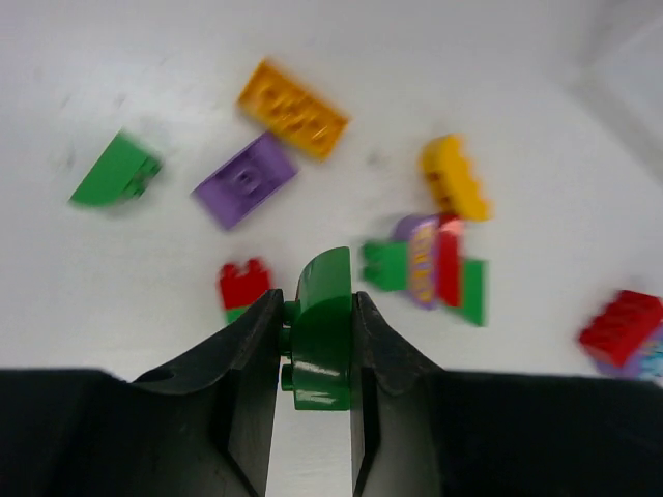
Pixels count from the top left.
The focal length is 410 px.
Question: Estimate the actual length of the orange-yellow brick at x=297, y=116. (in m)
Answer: 0.062 m.

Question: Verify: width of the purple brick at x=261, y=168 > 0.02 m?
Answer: Yes.

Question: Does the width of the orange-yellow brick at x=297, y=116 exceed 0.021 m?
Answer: Yes.

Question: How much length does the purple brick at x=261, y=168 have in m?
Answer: 0.057 m.

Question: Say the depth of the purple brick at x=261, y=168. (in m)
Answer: 0.243 m.

